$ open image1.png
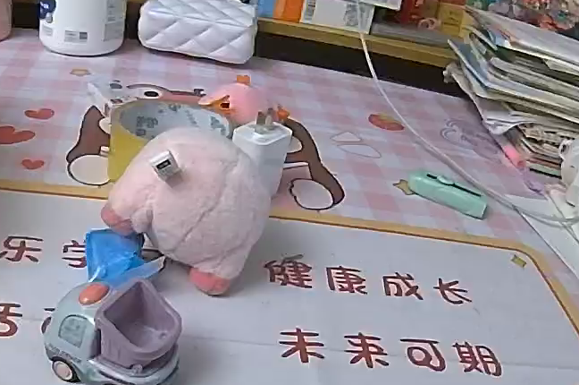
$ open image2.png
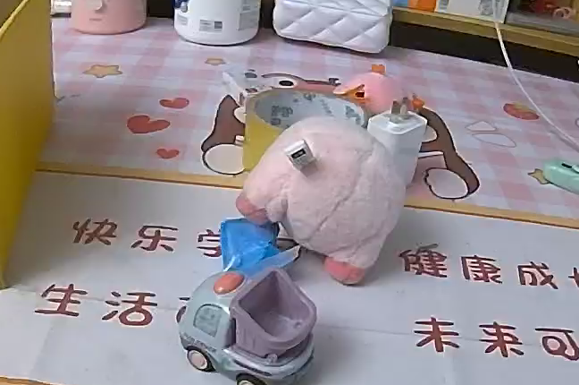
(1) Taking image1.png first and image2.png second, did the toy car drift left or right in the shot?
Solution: Right
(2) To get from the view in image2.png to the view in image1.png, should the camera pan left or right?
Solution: Right
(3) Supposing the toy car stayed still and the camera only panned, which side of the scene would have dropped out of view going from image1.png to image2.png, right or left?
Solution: Right
